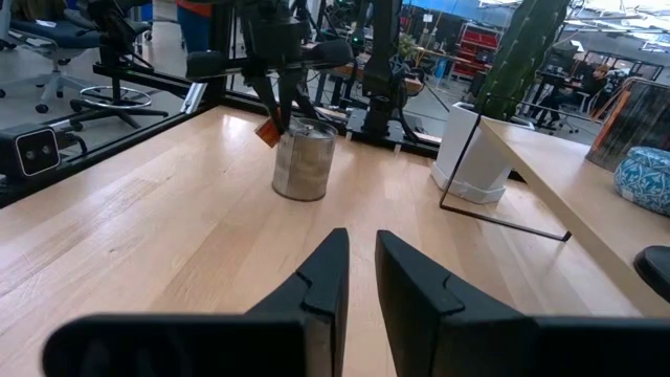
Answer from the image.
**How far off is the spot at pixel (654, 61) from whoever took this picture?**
140.3 inches

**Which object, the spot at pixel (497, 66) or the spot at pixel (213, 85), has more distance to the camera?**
the spot at pixel (213, 85)

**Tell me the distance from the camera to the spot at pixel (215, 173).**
18.3 inches

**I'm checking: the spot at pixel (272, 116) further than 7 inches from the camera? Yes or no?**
yes

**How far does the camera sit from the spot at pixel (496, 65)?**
20.9 inches

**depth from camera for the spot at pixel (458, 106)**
21.8 inches

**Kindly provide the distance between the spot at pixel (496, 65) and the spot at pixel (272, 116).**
14.3 inches

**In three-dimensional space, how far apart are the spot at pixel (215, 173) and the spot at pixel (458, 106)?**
15.4 inches

